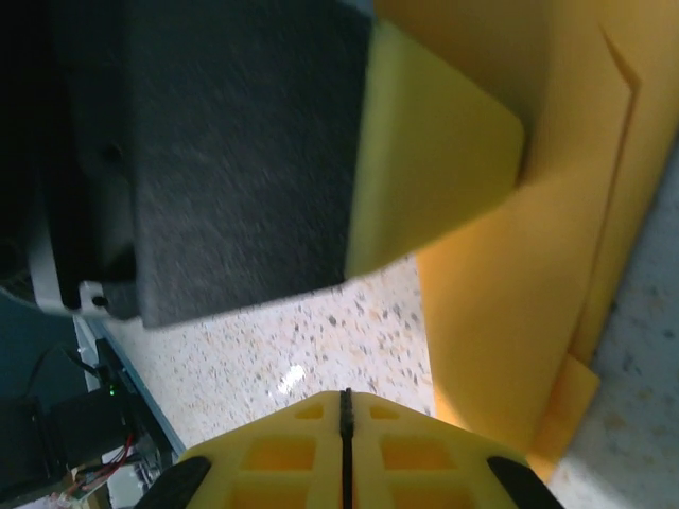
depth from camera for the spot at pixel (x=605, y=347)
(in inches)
3.0 in
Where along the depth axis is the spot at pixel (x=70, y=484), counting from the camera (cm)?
37.9 cm
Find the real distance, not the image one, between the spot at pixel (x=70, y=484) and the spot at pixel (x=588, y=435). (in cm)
45.5 cm
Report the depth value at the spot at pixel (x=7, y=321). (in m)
0.604 m
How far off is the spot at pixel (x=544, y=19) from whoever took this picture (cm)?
7.2 cm
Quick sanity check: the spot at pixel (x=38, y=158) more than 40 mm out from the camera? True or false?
true
